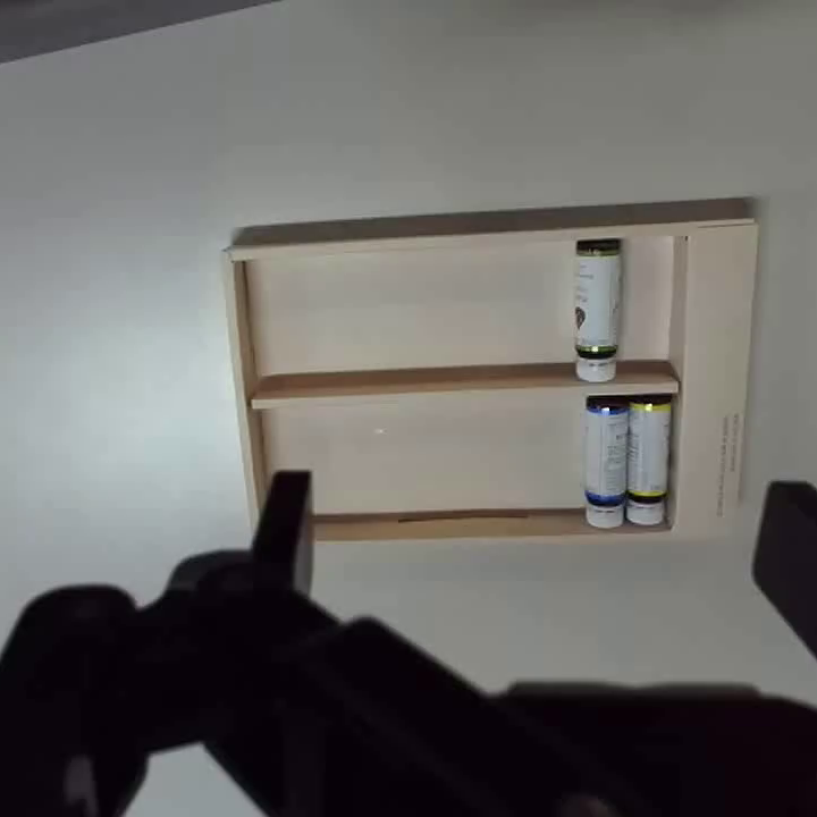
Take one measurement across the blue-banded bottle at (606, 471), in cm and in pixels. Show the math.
Physical span ≈ 8.0 cm
Endpoints: (606, 397), (606, 528)
Span in pixels = 528 − 397 = 131 px
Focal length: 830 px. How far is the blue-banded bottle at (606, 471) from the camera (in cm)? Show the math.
Distance = focal length × physical span / span in pixels = 830 × 8.0 / 131 = 50.7 cm
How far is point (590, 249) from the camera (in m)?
0.451
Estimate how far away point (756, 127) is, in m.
0.446
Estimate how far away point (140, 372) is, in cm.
49.5
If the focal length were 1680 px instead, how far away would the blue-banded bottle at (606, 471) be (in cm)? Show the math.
Distance = focal length × physical span / span in pixels = 1680 × 8.0 / 131 = 102.6 cm
